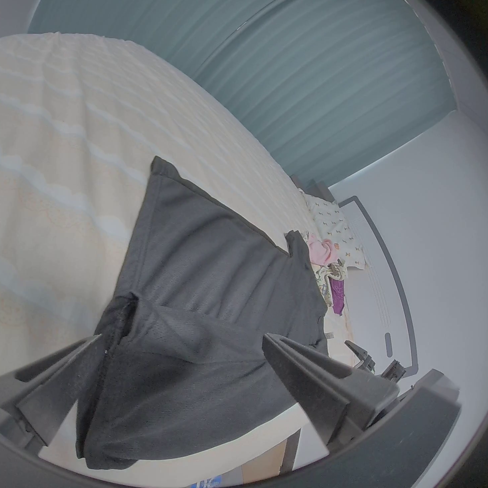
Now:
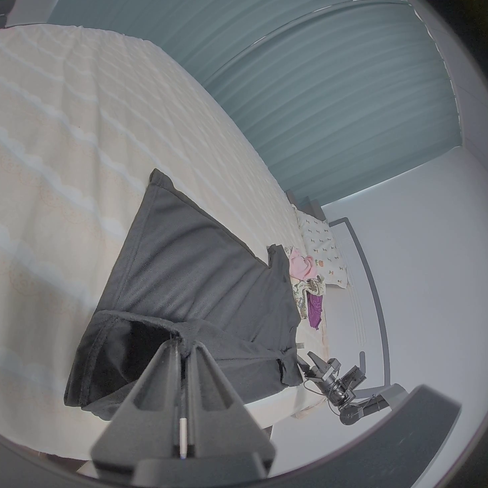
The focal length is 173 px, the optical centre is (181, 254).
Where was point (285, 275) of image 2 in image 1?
[307, 262]
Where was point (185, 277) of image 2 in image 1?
[207, 278]
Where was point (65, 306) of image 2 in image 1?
[62, 334]
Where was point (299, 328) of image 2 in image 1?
[326, 317]
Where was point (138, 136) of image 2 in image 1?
[132, 125]
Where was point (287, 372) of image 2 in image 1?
hidden
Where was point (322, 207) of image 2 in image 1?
[330, 188]
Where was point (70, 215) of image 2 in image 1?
[57, 218]
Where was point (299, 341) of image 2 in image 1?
[327, 331]
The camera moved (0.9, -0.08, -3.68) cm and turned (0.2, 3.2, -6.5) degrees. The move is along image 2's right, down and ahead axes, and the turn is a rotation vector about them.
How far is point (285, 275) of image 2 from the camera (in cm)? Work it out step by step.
Match in image 1: (307, 262)
Lens distortion: too large to triangulate
Depth by eye ~ 52.1 cm
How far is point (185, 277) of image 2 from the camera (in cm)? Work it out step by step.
Match in image 1: (207, 278)
Lens distortion: small
With the camera's turn undone = (207, 278) rotated by (-0.2, -3.2, 6.5) degrees = (194, 281)
Parallax in x = 194 - 185 = 9 px, too small to triangulate
Depth by eye ~ 21.8 cm
